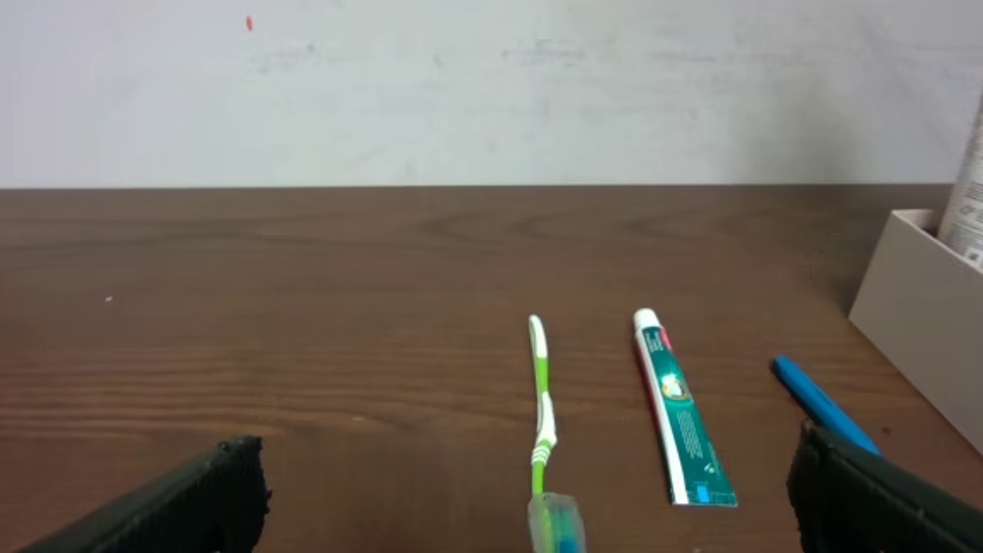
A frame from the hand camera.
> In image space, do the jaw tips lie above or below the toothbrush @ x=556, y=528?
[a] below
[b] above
[b]
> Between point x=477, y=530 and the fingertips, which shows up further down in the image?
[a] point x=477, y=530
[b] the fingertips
[a]
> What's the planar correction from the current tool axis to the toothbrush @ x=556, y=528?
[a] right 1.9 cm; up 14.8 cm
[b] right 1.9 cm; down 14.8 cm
[b]
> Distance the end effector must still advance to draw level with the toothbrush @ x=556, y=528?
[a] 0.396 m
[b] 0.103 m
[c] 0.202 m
[b]
